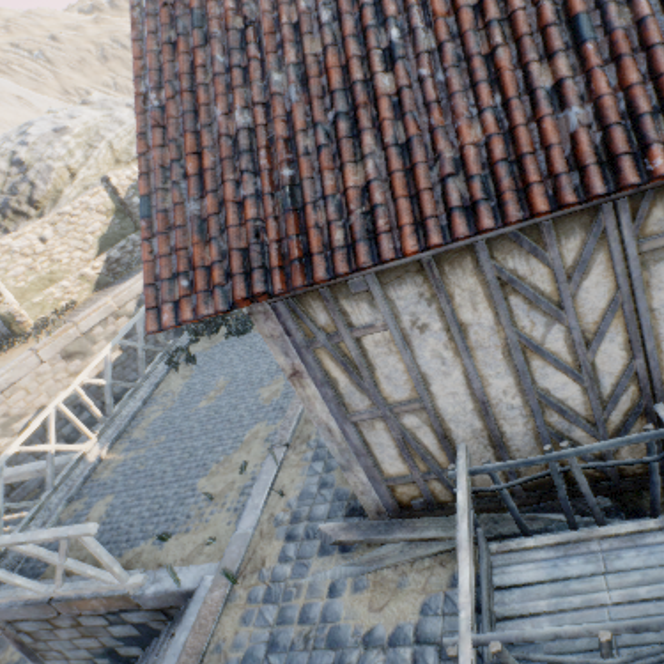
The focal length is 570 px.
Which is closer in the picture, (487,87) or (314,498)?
(487,87)

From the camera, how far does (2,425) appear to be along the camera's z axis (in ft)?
57.1

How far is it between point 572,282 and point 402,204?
4.53ft

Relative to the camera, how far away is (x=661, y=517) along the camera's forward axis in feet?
14.8

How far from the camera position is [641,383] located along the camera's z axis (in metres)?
4.38

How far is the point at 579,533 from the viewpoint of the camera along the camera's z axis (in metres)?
4.74

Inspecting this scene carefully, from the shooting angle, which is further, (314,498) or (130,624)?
(130,624)

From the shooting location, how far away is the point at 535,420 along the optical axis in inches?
190

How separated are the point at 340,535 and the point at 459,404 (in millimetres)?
2165

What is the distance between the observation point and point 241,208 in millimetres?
4921

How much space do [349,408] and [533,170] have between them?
2.65 m

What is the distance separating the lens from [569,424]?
15.8 feet

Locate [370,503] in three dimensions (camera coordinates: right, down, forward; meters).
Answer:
(0.43, 1.81, 5.94)

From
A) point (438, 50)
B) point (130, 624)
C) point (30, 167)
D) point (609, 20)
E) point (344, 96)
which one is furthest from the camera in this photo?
point (30, 167)

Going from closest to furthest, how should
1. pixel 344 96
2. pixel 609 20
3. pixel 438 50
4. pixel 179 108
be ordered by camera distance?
pixel 609 20, pixel 438 50, pixel 344 96, pixel 179 108

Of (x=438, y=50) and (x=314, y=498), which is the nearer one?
(x=438, y=50)

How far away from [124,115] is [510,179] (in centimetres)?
3227

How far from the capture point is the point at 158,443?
980cm

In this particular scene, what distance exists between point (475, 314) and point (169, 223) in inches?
113

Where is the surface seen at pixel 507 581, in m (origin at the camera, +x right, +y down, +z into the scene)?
(1.52, 2.14, 4.74)

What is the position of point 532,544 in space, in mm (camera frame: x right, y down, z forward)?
(1781, 1877, 4866)

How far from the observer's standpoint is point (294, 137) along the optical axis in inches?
188

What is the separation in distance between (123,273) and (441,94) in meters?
20.1
